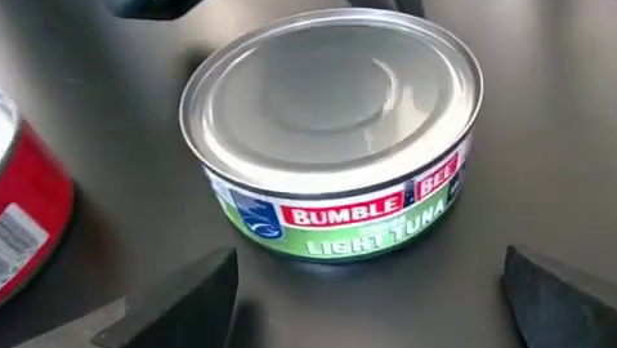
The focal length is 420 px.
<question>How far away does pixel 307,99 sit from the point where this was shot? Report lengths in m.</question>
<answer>0.112</answer>
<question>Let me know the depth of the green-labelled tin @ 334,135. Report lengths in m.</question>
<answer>0.104</answer>
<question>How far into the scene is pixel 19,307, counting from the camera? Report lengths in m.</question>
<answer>0.124</answer>
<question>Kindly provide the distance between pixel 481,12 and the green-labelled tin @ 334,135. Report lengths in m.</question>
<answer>0.139</answer>
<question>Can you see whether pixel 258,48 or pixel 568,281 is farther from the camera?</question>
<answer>pixel 258,48</answer>
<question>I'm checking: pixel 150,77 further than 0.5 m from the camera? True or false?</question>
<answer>False.</answer>
